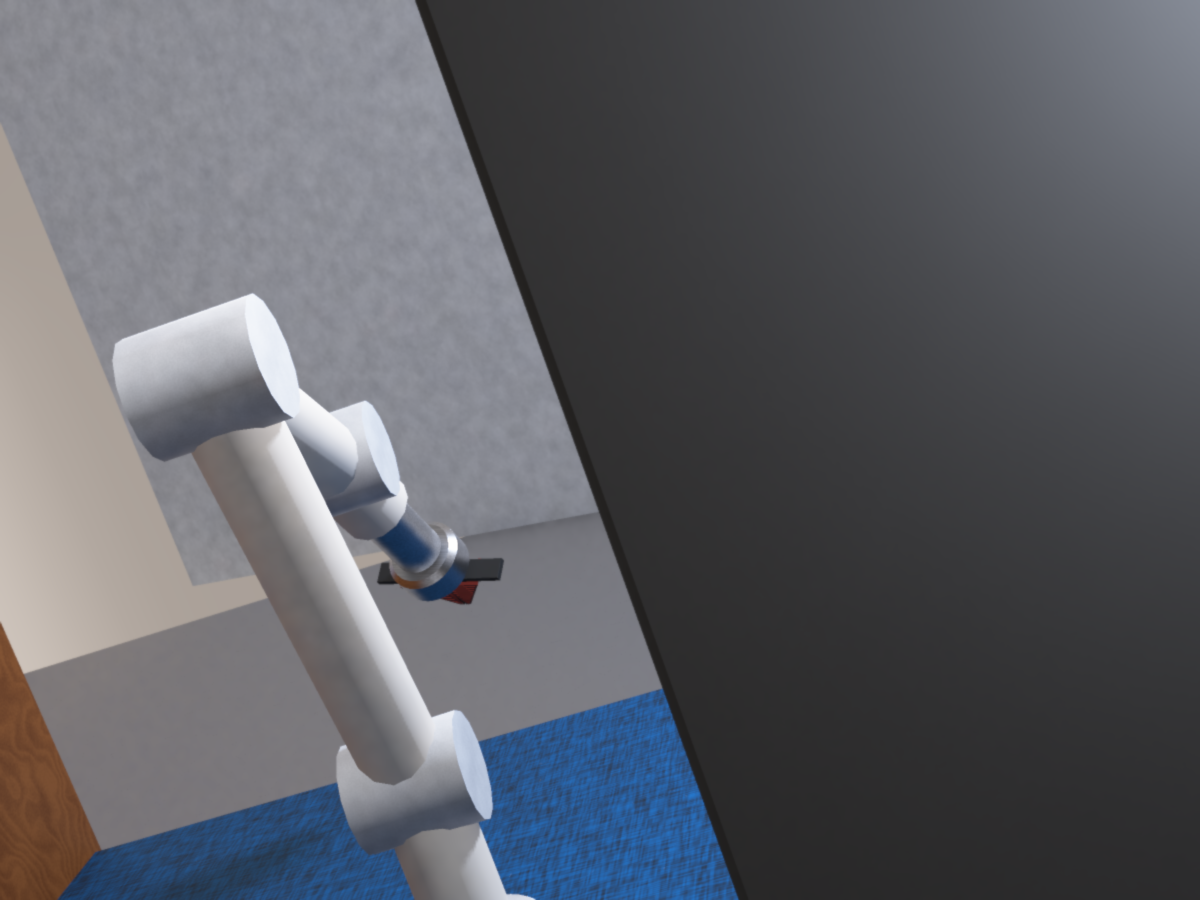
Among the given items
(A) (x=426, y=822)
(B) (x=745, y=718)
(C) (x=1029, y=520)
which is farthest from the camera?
(A) (x=426, y=822)

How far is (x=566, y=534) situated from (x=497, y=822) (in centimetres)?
383.8

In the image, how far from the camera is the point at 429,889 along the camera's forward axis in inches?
46.45

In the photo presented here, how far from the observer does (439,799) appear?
1153mm

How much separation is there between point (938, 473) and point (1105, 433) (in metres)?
0.06

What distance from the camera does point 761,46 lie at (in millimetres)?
563

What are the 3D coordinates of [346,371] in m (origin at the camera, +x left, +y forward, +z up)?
(0.820, 5.731, 0.254)

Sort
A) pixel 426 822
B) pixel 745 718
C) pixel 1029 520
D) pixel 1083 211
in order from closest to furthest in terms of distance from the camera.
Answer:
pixel 1083 211, pixel 1029 520, pixel 745 718, pixel 426 822

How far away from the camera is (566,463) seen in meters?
5.44

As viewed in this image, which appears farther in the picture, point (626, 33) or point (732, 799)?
point (732, 799)

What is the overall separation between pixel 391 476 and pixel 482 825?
324 mm

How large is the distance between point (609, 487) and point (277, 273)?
5.24m

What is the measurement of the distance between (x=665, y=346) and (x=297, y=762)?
3690 millimetres

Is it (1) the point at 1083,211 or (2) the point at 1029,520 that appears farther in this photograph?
(2) the point at 1029,520

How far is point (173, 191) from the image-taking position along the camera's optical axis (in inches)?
228.94

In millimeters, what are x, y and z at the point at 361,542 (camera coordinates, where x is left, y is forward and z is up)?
(803, 5965, -311)

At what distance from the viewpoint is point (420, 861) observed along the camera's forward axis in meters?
1.18

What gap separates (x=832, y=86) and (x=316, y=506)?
1.927 ft

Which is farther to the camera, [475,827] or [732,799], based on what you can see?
[475,827]

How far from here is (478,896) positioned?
1185 mm

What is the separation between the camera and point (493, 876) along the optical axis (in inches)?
47.17

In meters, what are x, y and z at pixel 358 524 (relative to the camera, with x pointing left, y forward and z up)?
(0.188, 1.377, -0.058)

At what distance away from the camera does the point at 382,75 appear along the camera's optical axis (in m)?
5.26
